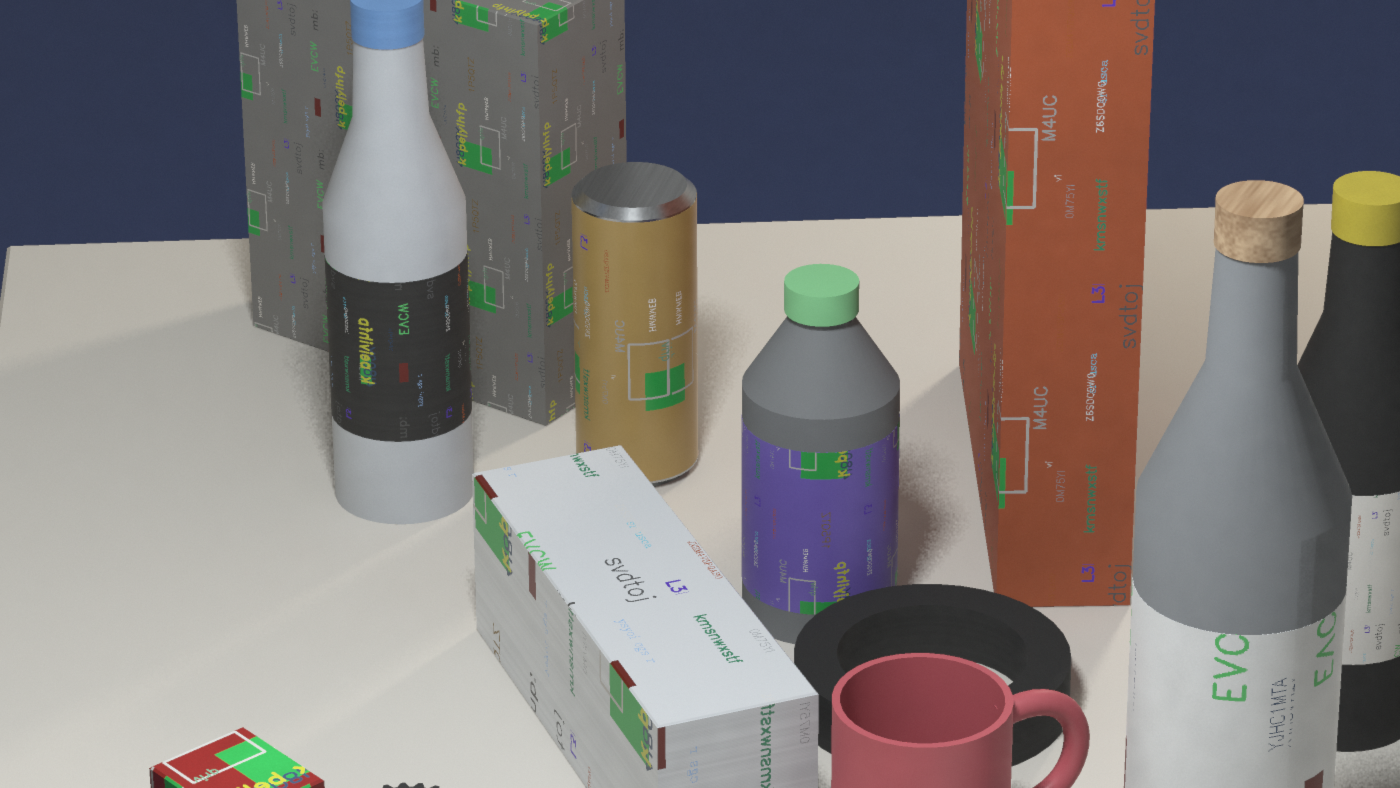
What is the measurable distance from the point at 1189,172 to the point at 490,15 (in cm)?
193.7

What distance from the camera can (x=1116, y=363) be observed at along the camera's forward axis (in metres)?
2.013

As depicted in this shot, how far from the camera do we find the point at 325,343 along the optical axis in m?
2.269

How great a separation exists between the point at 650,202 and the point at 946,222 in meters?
0.319

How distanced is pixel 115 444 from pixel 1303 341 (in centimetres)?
53.9

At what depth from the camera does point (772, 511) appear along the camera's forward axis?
2017 mm

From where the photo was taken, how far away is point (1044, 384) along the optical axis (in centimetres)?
201.7

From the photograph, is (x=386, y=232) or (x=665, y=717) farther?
(x=386, y=232)

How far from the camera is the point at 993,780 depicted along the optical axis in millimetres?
1847

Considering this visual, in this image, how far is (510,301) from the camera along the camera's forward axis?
218.9cm

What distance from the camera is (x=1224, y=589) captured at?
1.745 m

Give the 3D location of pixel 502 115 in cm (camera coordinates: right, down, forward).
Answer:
(-8.5, -12.0, 214.9)

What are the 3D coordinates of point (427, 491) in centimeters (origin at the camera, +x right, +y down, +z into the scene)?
(-11.6, 4.1, 212.5)

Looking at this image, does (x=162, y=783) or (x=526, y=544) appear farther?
(x=526, y=544)

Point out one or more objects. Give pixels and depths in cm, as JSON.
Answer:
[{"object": "bottle", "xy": [397, 287], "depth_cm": 207.7}, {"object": "can", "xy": [636, 316], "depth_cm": 211.4}]

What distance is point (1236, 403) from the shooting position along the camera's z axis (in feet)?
5.683

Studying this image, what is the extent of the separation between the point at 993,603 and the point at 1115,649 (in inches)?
2.20

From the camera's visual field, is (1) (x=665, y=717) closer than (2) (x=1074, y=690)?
Yes
